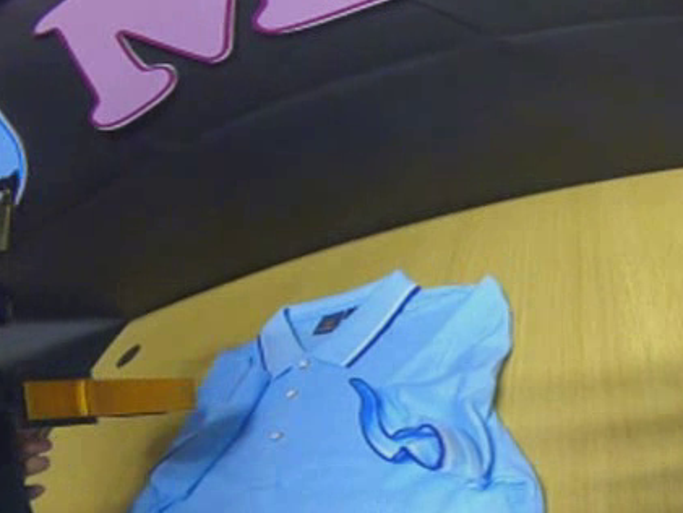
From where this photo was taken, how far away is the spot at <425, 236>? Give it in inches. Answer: Maybe 22.0 inches.
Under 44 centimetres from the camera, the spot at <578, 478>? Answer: yes
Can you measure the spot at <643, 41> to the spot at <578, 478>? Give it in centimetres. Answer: roughly 43.2 centimetres
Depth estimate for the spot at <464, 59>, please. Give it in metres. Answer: Roughly 0.428 metres.
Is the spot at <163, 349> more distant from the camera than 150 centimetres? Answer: no
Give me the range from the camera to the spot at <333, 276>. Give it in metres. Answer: The spot at <333, 276> sits about 0.586 metres away.
